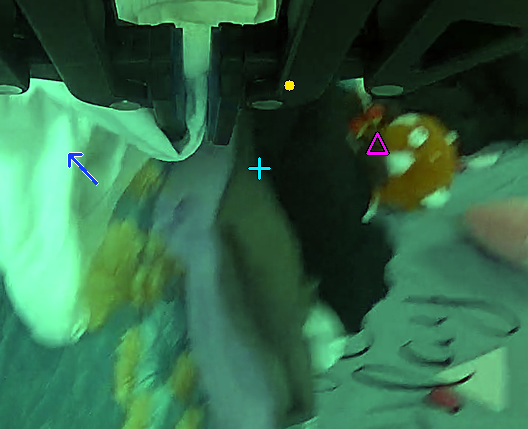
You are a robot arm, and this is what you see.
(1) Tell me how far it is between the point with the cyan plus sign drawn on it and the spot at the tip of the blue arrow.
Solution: About 14.6 centimetres.
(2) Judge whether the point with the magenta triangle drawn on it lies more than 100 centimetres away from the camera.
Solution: No.
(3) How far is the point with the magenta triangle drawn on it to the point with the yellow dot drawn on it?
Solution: About 73.5 centimetres.
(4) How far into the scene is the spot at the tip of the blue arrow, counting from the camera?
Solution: About 20.2 centimetres.
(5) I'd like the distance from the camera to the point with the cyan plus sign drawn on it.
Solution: About 32.9 centimetres.
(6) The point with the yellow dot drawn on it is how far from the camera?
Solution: About 9.4 centimetres.
